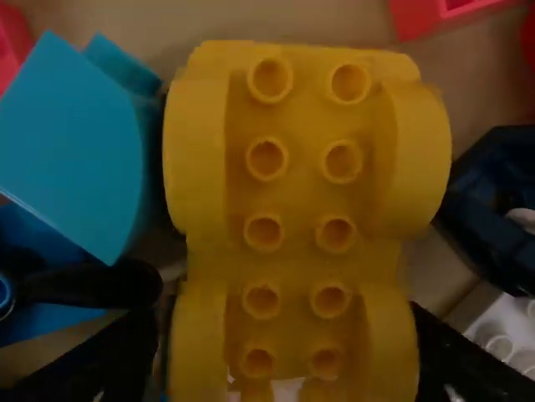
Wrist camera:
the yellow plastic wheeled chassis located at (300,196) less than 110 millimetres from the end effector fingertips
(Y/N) Y
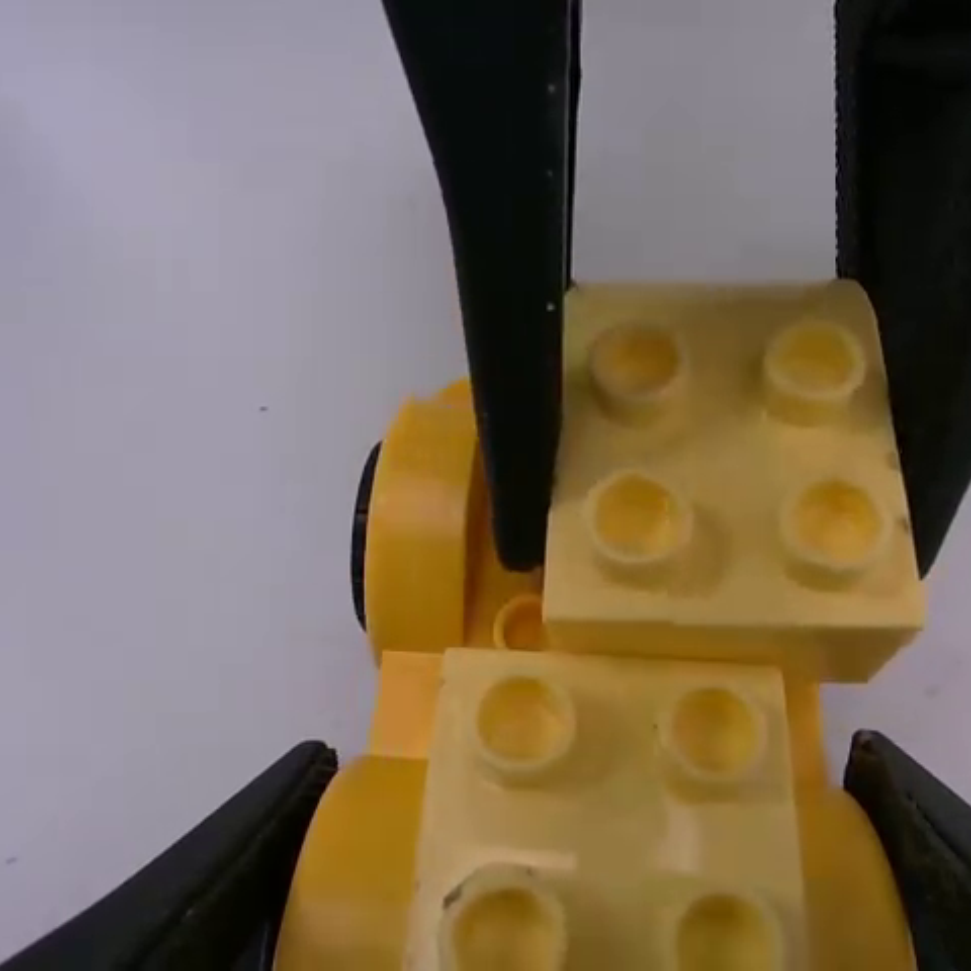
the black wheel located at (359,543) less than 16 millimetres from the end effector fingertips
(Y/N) N
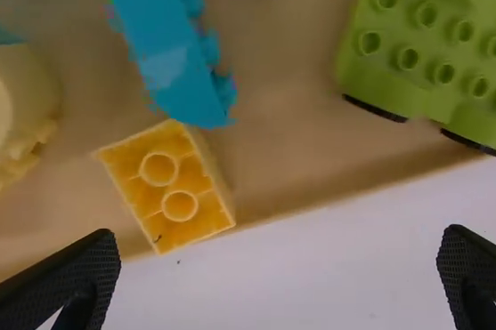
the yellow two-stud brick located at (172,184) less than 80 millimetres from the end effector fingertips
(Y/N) Y
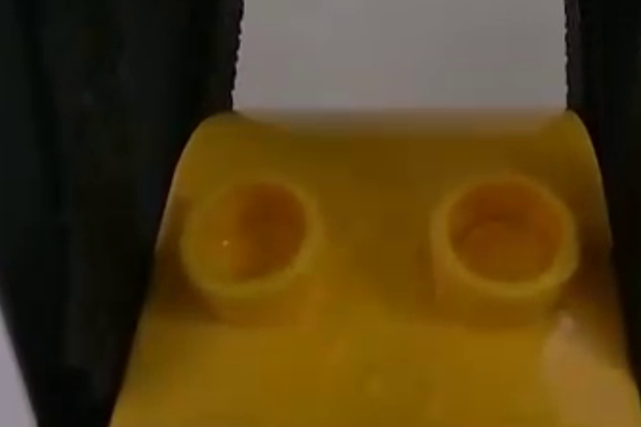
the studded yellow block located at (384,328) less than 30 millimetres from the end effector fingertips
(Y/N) N
